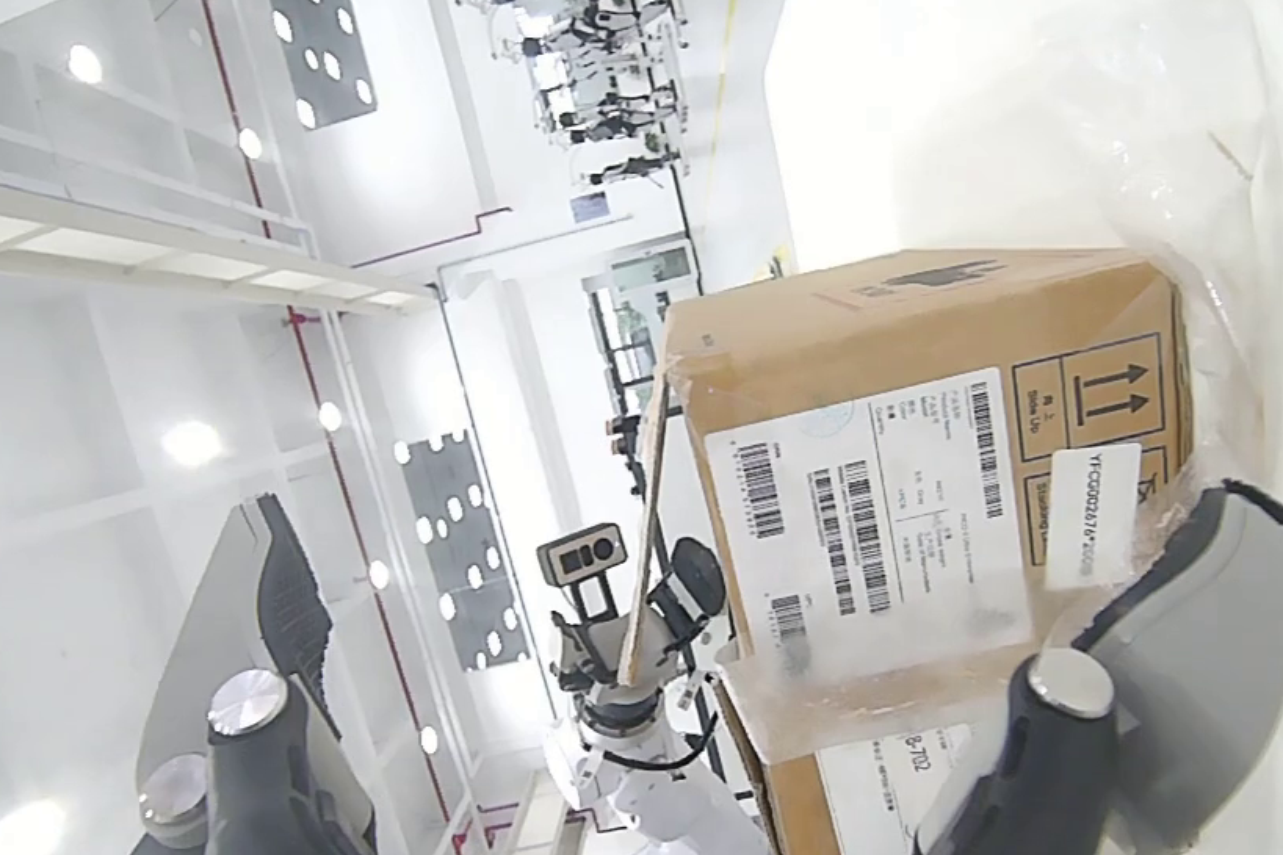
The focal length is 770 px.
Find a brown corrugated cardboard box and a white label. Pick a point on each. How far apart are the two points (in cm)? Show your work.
Brown corrugated cardboard box: pixel (989, 364), depth ≈ 24.4 cm
White label: pixel (1094, 484), depth ≈ 25.4 cm
Gap across the image ≈ 5.5 cm
Depth gap = 25.4 - 24.4 = 1.0 cm
Distance = sqrt(gap across the image^2 + depth gap^2) = sqrt(5.5^2 + 1.0^2) = 5.6 cm
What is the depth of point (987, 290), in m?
0.25
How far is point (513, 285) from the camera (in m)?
6.28
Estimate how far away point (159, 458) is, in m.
4.92
